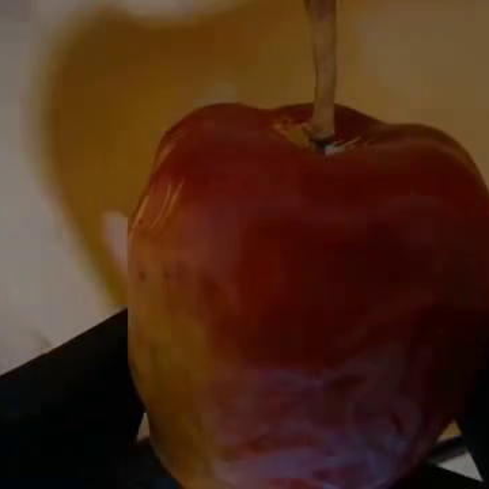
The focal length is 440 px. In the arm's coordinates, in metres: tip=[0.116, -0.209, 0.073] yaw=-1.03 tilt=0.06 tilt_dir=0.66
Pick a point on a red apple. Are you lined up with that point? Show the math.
Red apple: pixel (319, 294)
Going straight down, the gripper lands at: (301, 324)
Gap right in the picture ≈ -0.001 m
Gap up in the picture ≈ 0.025 m
Picture right, in the arm's axes = (cos(yaw), sin(yaw)) = (cos(-1.03), sin(-1.03)) = (0.515, -0.857)
Picture up, in the arm's axes = (-sin(yaw), cos(yaw)) = (0.857, 0.515)
Move = gap right · picture right + gap up · picture up = -0.001 · (0.515, -0.857) + 0.025 · (0.857, 0.515) = (0.021, 0.014) m
Goal = tip + move = (0.116, -0.209) + (0.021, 0.014) = (0.137, -0.195) m
Length of the move = √(0.021² + 0.014²) = 0.025 m
Lined up (within 0.02 m)? 0.025 ≥ 0.02, so no
